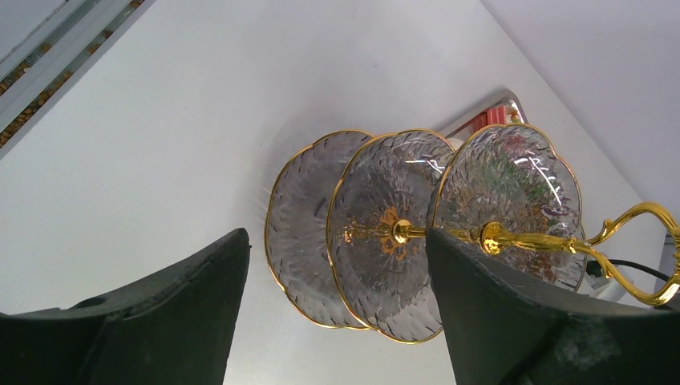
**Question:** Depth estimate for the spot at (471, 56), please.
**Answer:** Around 22.6 in

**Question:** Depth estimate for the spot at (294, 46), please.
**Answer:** Around 17.0 in

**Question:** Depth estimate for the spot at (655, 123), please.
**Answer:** Around 25.0 in

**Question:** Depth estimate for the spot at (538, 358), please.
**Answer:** Around 2.6 in

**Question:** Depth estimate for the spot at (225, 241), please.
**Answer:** Around 4.9 in

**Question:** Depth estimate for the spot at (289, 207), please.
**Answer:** Around 15.7 in

